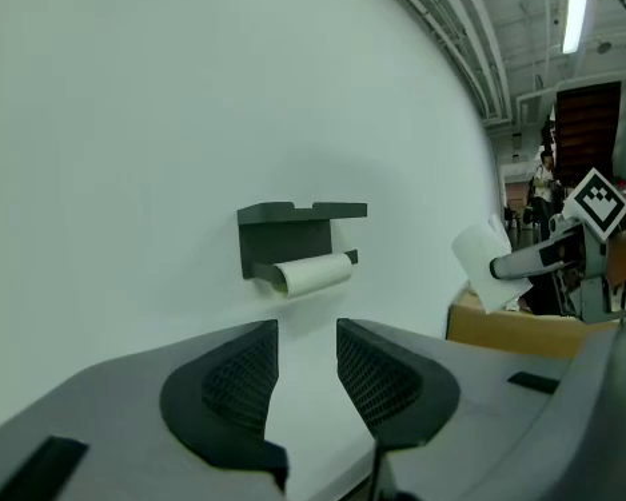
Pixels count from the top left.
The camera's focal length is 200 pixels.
ok so the spot at pixel (355,84) and the spot at pixel (433,178), which one is further away from the camera in this shot
the spot at pixel (433,178)
Could you figure out which of the spot at pixel (244,120) and the spot at pixel (159,127) is farther away?
the spot at pixel (244,120)
Guess how far the spot at pixel (283,191) is from the lens.
~12.3 inches
